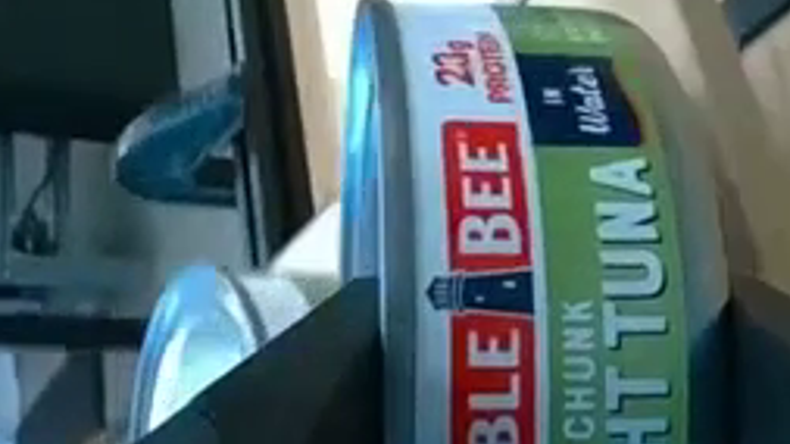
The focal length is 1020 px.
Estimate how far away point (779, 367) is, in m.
0.09
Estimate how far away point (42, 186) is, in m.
3.50
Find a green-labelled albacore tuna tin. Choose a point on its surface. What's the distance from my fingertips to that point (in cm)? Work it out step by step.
Where the fingertips would meet: pixel (566, 326), depth ~ 11.0 cm
Green-labelled albacore tuna tin: pixel (532, 229), depth ~ 9.4 cm
Ahead = object depth - fingertip depth = 9.4 - 11.0 = -1.6 cm
Right of the fingertips ~ -0.5 cm
Down from the fingertips ~ -1.2 cm
Distance = sqrt(ahead**2 + right**2 + down**2) = sqrt((-1.6)**2 + (-0.5)**2 + (-1.2)**2) = 2.1 cm
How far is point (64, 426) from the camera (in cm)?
384.4
